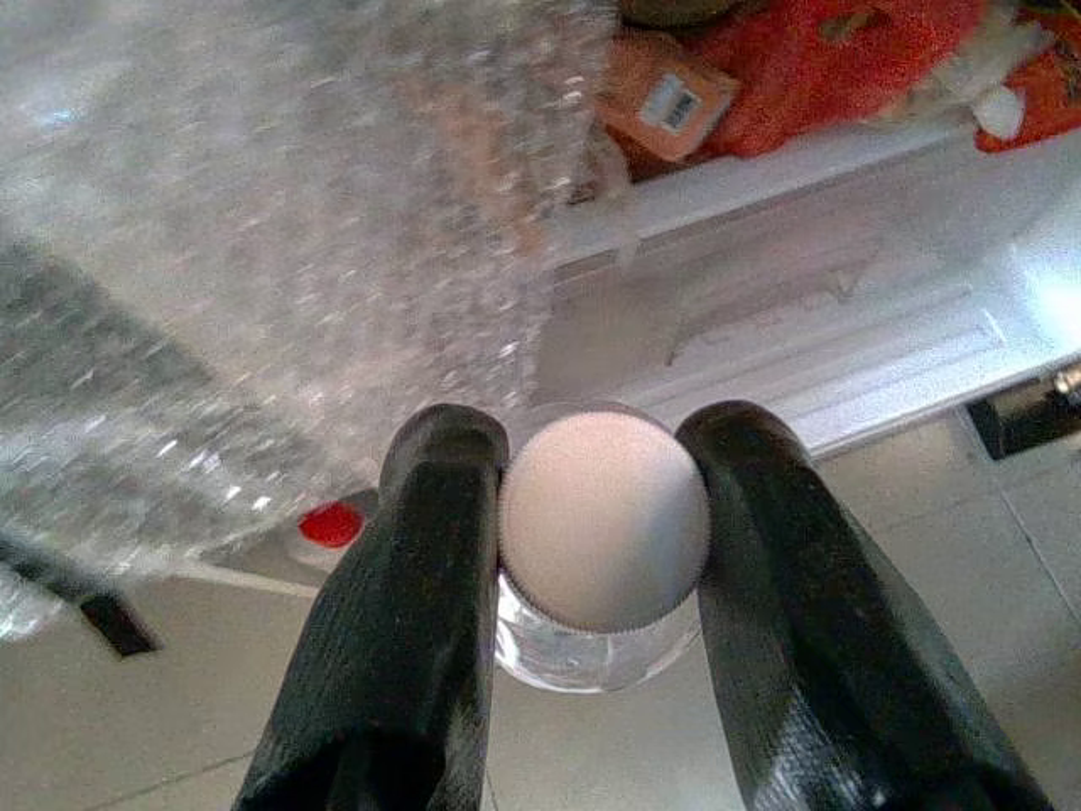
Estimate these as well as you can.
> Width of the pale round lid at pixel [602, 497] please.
25 millimetres
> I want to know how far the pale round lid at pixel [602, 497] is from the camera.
85 millimetres
